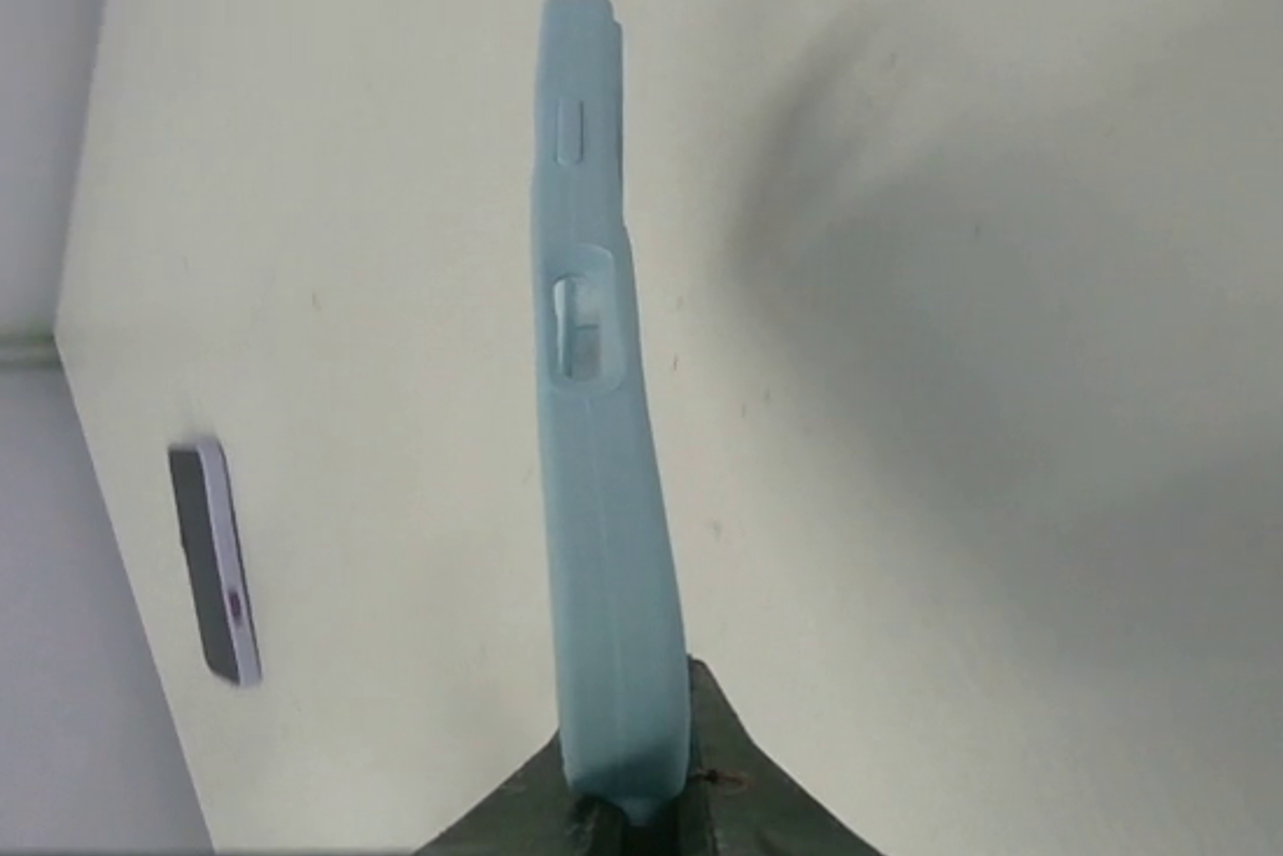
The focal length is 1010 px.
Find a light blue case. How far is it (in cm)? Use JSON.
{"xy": [614, 593], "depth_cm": 9.7}
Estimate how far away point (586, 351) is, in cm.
11.5
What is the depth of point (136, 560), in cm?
82.3
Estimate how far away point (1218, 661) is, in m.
0.187
